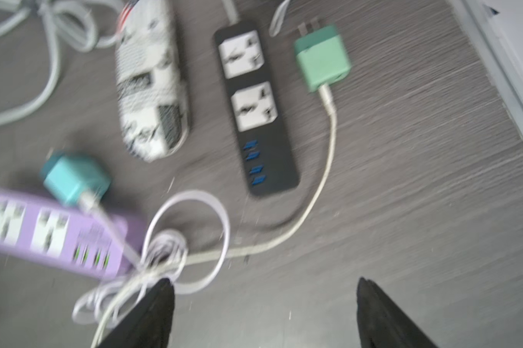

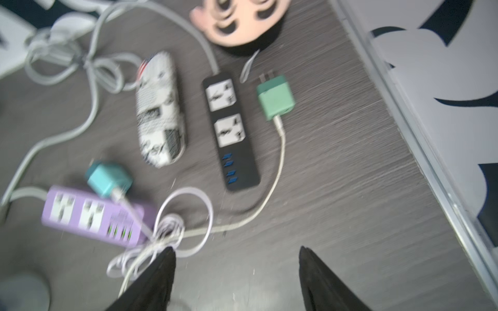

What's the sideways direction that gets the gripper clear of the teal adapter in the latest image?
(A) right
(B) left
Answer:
(A) right
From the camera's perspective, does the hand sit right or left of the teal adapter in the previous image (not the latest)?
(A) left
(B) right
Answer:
(B) right
